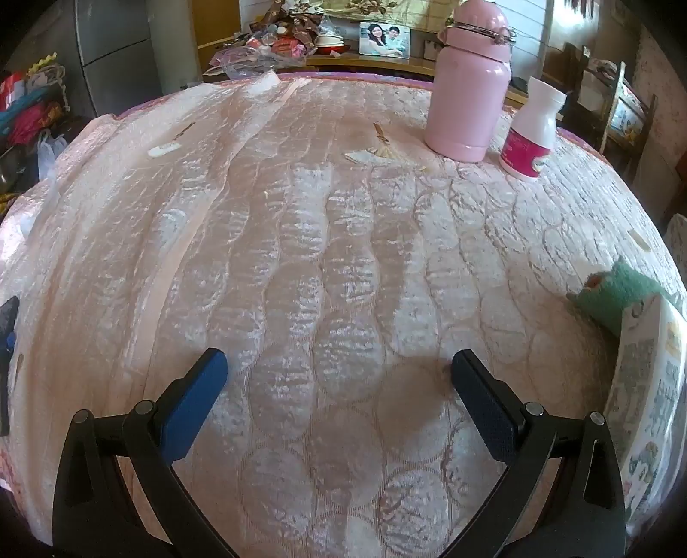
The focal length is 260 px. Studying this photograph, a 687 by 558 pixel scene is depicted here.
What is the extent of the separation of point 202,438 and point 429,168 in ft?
0.705

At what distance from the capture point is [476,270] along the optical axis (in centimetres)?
12.7

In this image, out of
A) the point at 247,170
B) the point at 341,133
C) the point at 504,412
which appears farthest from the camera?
the point at 341,133

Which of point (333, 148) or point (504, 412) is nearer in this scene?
point (504, 412)

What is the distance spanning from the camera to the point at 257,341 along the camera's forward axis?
0.106 metres

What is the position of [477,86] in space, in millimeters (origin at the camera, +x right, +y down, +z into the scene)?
(111, -157, 148)

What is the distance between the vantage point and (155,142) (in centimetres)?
23.3

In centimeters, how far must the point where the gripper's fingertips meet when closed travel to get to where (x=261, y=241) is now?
7.0

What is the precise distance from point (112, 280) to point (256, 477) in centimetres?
14.1

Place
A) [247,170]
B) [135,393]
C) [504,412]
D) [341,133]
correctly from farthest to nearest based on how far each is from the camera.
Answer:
[341,133], [247,170], [135,393], [504,412]

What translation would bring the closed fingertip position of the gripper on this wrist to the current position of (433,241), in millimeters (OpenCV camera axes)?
(52, -56, 7)

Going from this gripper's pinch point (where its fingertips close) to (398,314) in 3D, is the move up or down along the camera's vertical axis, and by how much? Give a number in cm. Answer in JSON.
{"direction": "up", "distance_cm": 2.0}

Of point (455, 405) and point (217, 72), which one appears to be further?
point (217, 72)

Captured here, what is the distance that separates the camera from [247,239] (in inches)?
5.40

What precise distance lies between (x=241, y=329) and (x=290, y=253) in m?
0.046

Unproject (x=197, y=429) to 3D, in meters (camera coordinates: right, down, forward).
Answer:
(-0.049, 0.051, 0.071)

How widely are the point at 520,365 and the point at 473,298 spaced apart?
0.041 m

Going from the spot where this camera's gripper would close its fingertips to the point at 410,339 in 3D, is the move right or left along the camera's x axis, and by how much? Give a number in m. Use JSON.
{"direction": "right", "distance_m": 0.030}

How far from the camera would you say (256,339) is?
0.106 meters

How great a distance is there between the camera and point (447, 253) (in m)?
0.133

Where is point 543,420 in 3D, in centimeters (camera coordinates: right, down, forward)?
(6.0, 4.1, 5.2)

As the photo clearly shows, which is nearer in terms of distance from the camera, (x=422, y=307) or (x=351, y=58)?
(x=422, y=307)

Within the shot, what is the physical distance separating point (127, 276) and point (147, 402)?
10.0 centimetres

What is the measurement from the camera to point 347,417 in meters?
0.089

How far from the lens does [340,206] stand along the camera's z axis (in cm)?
15.1

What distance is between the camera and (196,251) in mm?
133

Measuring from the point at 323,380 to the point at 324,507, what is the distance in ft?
0.170
